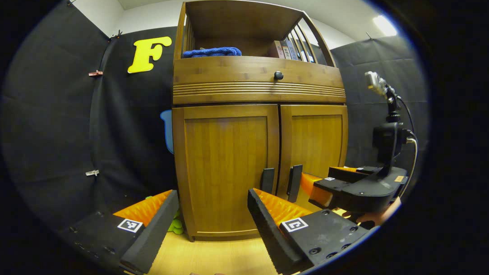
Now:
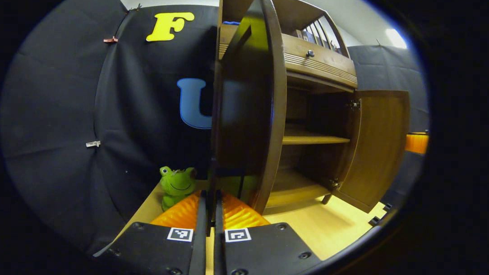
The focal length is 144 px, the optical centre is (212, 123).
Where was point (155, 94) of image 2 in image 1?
[141, 126]
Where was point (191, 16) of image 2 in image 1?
[168, 41]
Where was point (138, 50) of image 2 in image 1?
[122, 83]
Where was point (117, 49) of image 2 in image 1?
[103, 83]
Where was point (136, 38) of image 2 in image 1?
[119, 70]
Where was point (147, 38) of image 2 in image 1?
[128, 70]
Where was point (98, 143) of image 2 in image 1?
[96, 172]
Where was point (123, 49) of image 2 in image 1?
[109, 82]
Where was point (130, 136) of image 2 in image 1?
[124, 166]
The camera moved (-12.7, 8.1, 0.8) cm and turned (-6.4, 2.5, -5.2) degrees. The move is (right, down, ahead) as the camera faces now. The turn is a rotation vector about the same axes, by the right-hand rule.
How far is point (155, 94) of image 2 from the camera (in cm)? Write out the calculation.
Match in image 1: (141, 126)
Lens distortion: too large to triangulate
Depth by eye ≈ 74.2 cm
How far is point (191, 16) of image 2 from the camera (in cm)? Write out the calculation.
Match in image 1: (168, 41)
Lens distortion: too large to triangulate
Depth by eye ≈ 71.3 cm
